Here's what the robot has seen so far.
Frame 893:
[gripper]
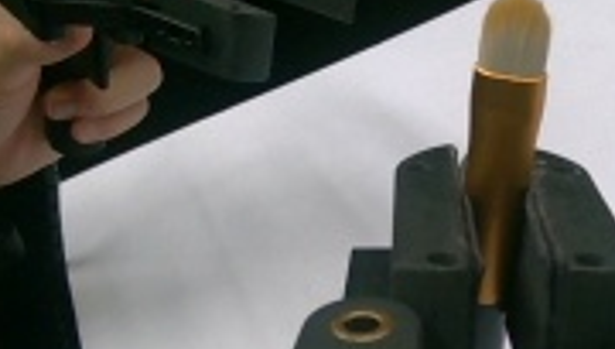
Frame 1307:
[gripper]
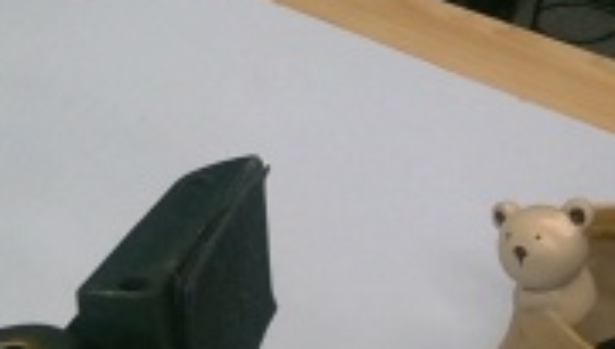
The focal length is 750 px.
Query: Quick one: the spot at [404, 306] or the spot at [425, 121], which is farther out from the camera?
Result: As for the spot at [425, 121] and the spot at [404, 306], the farther away is the spot at [425, 121].
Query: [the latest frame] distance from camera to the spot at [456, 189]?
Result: The z-distance from the camera to the spot at [456, 189] is 37.4 cm.
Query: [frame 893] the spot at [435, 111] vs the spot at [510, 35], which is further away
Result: Of the spot at [435, 111] and the spot at [510, 35], the one farther from the camera is the spot at [435, 111].
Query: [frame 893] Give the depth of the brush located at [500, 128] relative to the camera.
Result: The brush located at [500, 128] sits 8.9 cm from the camera.
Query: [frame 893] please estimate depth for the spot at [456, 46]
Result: The depth at the spot at [456, 46] is 50.6 cm.
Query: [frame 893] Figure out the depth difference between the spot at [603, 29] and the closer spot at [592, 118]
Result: The spot at [603, 29] is farther from the camera than the spot at [592, 118] by 8.1 cm.
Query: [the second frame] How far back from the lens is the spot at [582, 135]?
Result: Looking through the camera, the spot at [582, 135] is about 39.5 cm away.
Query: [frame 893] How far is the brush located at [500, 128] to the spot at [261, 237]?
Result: Straight-line distance, the brush located at [500, 128] to the spot at [261, 237]: 30.2 cm.
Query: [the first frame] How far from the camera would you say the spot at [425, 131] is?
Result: Seen from the camera, the spot at [425, 131] lies at a depth of 42.3 cm.
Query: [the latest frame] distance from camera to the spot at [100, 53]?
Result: The spot at [100, 53] appears at a camera distance of 50.9 cm.
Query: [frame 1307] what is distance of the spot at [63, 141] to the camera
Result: The camera is separated from the spot at [63, 141] by 44.2 cm.
